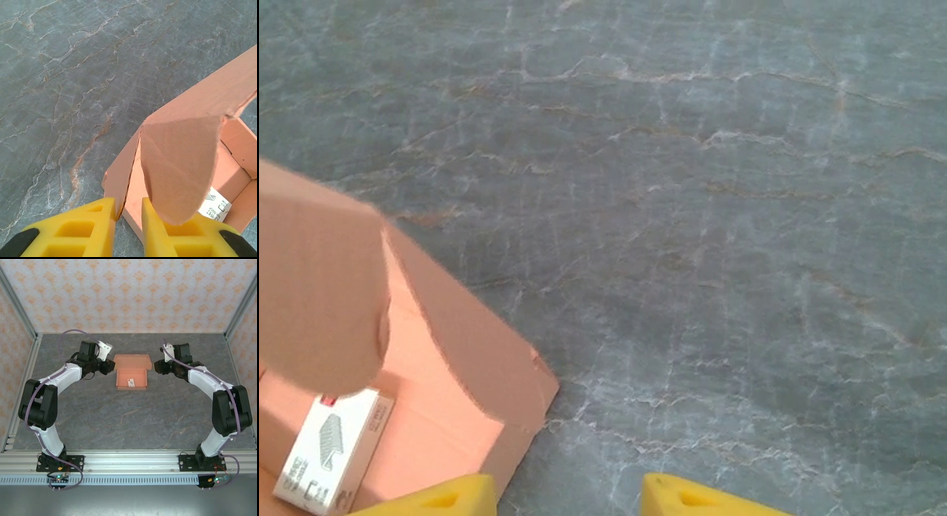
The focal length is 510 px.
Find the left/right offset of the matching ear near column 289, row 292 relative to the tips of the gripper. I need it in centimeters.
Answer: 4.6 centimetres left
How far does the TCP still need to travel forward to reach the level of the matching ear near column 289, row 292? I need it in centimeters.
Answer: 0.7 centimetres
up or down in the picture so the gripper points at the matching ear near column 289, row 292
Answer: Up
